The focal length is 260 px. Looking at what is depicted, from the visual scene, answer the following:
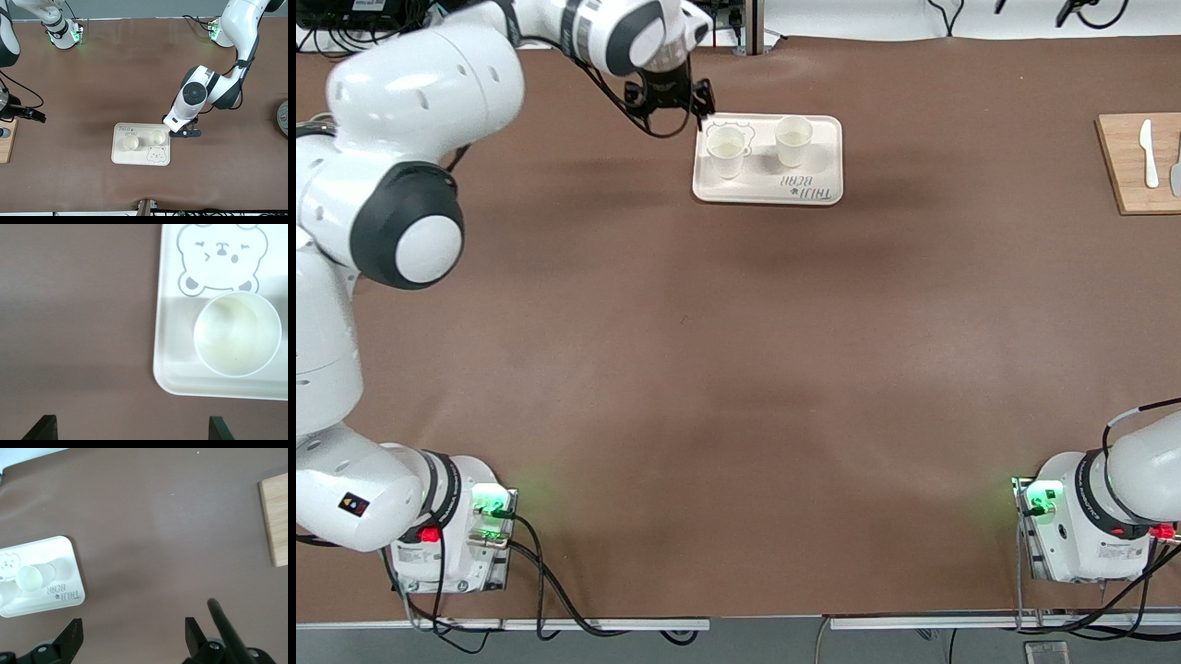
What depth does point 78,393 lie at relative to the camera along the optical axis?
323 mm

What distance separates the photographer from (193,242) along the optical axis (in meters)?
0.290

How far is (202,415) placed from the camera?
32.4cm

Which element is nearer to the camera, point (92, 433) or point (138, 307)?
point (138, 307)

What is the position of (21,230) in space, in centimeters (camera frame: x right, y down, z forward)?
(-14.0, -11.7, 29.6)

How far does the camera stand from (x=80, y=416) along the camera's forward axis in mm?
328

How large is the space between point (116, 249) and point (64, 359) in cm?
14.7

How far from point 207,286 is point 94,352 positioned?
0.156 m

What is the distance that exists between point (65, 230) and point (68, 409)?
216mm

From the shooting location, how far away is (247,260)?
0.292 m

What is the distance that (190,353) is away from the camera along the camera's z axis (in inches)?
12.16

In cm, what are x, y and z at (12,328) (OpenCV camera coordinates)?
(-15.9, -0.4, 31.3)

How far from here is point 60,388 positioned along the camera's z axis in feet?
1.060

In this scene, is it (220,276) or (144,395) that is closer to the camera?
(220,276)

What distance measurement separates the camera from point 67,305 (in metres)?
0.307

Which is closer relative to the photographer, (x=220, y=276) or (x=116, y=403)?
(x=220, y=276)

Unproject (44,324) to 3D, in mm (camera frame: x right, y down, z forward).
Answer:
(-120, -9, 312)

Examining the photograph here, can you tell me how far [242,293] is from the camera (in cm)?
24.6

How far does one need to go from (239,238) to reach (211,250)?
3.3cm

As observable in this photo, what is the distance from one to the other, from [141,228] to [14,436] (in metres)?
0.306

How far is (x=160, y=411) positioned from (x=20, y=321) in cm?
20.3
